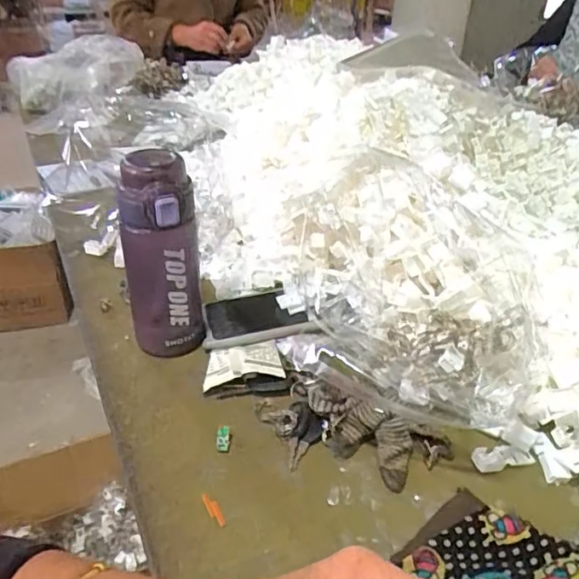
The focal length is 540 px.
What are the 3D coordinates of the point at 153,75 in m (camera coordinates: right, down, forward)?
(-0.337, -0.531, 1.343)

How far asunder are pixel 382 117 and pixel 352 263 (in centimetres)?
21.0

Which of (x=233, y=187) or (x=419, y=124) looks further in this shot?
(x=233, y=187)

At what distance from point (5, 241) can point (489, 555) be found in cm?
157.5

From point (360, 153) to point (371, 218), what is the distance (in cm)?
7.8

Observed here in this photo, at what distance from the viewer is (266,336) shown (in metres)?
0.58

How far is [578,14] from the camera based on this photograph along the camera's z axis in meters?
1.45

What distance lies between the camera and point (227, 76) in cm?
125.0

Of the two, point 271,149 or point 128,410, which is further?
point 271,149

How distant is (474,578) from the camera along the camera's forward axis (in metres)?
0.37

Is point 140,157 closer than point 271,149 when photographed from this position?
Yes

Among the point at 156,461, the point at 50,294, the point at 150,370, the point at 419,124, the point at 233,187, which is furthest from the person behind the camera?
the point at 50,294

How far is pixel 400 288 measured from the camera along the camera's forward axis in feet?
1.99

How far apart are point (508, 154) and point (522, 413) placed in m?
0.52

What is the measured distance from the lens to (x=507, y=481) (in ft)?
1.52

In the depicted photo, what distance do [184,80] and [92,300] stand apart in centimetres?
93.3

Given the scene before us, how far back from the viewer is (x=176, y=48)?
5.149ft

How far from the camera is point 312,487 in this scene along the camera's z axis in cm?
44.7

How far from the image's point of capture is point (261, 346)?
0.57 meters

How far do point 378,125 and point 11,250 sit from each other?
46.33 inches

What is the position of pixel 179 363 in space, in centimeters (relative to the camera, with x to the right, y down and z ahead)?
(-11.4, 7.6, 55.9)

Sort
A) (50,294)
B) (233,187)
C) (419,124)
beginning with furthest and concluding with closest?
(50,294)
(233,187)
(419,124)

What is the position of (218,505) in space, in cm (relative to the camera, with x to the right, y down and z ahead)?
(-5.6, 16.9, 42.3)
